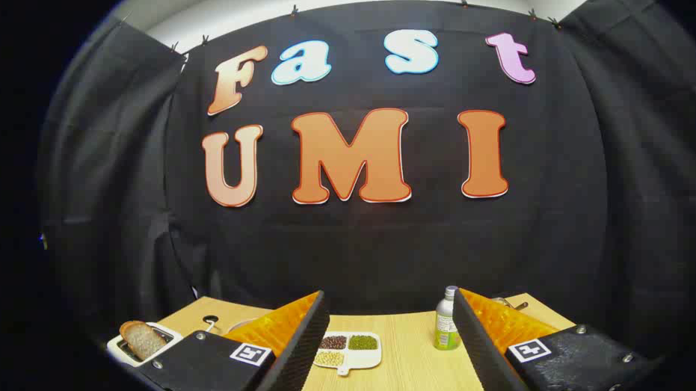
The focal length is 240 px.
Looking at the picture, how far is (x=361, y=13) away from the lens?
0.673 m

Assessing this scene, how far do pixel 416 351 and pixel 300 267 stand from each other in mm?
477

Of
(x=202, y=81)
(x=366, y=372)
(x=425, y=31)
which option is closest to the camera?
(x=366, y=372)

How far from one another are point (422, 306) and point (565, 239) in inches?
21.95

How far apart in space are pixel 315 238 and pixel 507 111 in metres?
0.760

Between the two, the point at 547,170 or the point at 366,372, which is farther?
the point at 547,170

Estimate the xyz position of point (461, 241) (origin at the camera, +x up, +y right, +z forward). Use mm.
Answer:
(-160, 331, 657)

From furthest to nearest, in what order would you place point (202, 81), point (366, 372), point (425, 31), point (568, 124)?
1. point (202, 81)
2. point (425, 31)
3. point (568, 124)
4. point (366, 372)

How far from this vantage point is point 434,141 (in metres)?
0.653

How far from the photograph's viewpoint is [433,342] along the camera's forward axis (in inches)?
17.38

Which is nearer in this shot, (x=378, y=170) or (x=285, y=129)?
(x=378, y=170)

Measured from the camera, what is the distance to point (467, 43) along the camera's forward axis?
0.600m

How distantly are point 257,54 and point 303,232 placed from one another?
79.6 centimetres

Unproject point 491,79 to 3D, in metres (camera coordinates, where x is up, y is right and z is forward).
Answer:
(0.430, 0.437, 0.598)

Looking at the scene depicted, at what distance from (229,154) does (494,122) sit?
2.924 ft

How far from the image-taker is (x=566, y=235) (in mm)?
562

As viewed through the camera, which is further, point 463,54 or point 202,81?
point 202,81

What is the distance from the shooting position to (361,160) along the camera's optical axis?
2.292 feet

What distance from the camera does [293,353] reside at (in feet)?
0.260

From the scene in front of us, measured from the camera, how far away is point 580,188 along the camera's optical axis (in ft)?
1.757

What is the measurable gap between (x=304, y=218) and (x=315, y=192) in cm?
10.1

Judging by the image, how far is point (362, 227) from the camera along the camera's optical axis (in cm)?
71.7

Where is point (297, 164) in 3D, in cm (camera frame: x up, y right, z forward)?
(10.7, -15.6, 74.2)
